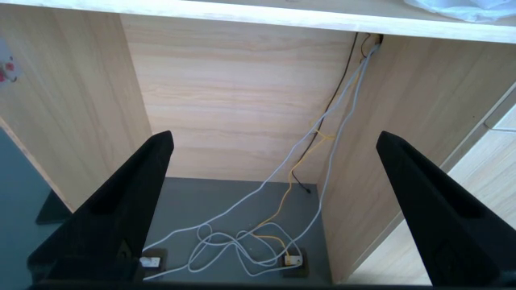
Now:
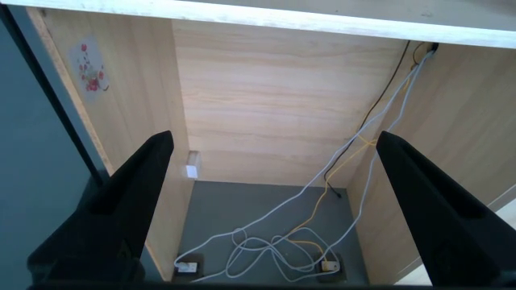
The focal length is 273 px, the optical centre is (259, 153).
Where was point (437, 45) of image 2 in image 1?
[382, 37]
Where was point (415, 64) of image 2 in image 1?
[363, 57]
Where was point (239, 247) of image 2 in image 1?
[203, 242]
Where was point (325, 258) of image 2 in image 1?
[287, 253]
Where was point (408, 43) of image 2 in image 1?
[356, 36]
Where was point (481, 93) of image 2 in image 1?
[413, 84]
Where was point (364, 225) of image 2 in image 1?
[329, 218]
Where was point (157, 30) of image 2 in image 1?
[98, 25]
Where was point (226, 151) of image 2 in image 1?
[191, 147]
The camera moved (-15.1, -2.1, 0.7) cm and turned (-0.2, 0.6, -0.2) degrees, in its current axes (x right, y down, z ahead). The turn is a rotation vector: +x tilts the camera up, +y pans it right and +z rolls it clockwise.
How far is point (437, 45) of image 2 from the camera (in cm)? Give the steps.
Same point in image 1: (382, 37)
Lens distortion: small
Corrected for the turn = (382, 37) rotated by (0.2, -0.6, 0.2) degrees = (379, 37)
Parallax in x = 379 - 437 = -58 px
Pixels from centre = 379 - 259 = 120 px
Depth = (focal length * move right - pixels from centre * move ahead) / parallax = (273 * (-15.1) - 120 * 0.7) / (-58) = (-4122.3 - 84) / (-58) = -4206.3 / (-58) = 72.5 cm
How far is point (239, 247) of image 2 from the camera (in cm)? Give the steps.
Same point in image 1: (203, 242)
Lens distortion: small
Corrected for the turn = (203, 242) rotated by (0.2, -0.6, 0.2) degrees = (200, 241)
Parallax in x = 200 - 239 = -39 px
Pixels from centre = 200 - 259 = -59 px
Depth = (focal length * move right - pixels from centre * move ahead) / parallax = (273 * (-15.1) - (-59) * 0.7) / (-39) = (-4122.3 - (-41.3)) / (-39) = -4081 / (-39) = 104.6 cm
